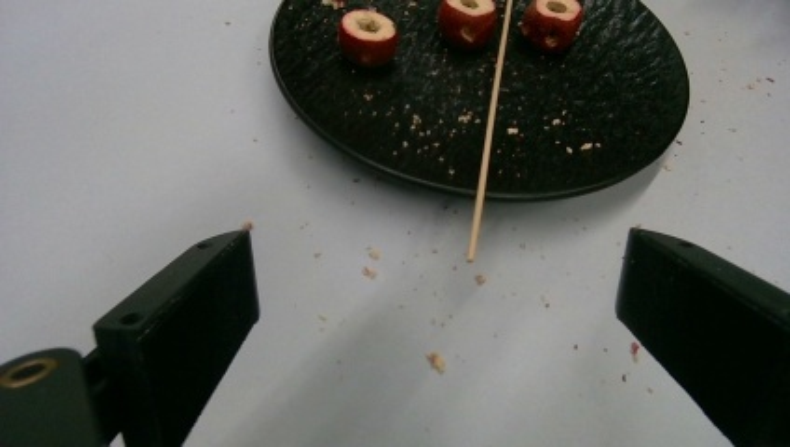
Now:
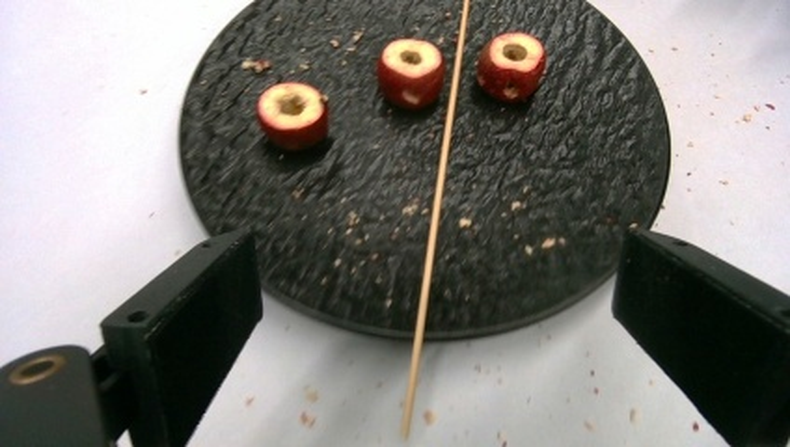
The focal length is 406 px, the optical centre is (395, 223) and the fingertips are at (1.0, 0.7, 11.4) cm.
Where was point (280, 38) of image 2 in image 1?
out of view
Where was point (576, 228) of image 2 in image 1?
[610, 137]
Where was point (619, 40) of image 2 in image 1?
[643, 10]
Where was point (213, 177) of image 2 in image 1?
[298, 73]
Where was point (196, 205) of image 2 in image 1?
[283, 89]
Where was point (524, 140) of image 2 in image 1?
[561, 80]
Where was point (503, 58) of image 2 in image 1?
[547, 10]
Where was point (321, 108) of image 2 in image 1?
[394, 31]
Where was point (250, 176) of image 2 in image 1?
[328, 79]
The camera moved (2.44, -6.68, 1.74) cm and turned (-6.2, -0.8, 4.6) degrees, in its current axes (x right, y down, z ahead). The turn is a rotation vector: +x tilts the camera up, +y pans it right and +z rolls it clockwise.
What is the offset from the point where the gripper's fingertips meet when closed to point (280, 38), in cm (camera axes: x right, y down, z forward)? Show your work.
Same point in image 1: out of view, so can't triangulate
Estimated depth ~ 20.1 cm
Right of the camera = (x - centre x) * depth / focal length = (280 - 395) * 20.1 / 406 = -5.7 cm
Down from the camera = (y - centre y) * depth / focal length = (38 - 223) * 20.1 / 406 = -9.2 cm
From the fingertips = (right, down, depth) - fingertips = (-5.7, -9.2, 20.1) - (1.0, 0.7, 11.4) = (-6.7, -9.9, 8.7) cm
Between the fingers? no
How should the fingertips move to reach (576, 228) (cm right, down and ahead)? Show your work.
Same point in image 1: (610, 137)
Lens distortion: small
Without the rotation = (610, 137) rotated by (6.2, 0.8, -4.6) degrees = (615, 71)
Disparity in y = 71 - 228 = -157 px
Pixels from centre = 71 - 223 = -152 px
Depth = (focal length * move down - pixels from centre * move ahead) / disparity = (406 * (-6.68) - (-152) * 1.74) / (-157) = (-2712.08 - (-264.48)) / (-157) = -2447.6 / (-157) = 15.6 cm
Right of the camera = (x - centre x) * depth / focal length = (576 - 395) * 15.6 / 406 = 7.0 cm
Down from the camera = (y - centre y) * depth / focal length = (228 - 223) * 15.6 / 406 = 0.2 cm
From the fingertips = (right, down, depth) - fingertips = (7.0, 0.2, 15.6) - (1.0, 0.7, 11.4) = (6.0, -0.5, 4.2) cm
Between the fingers? no
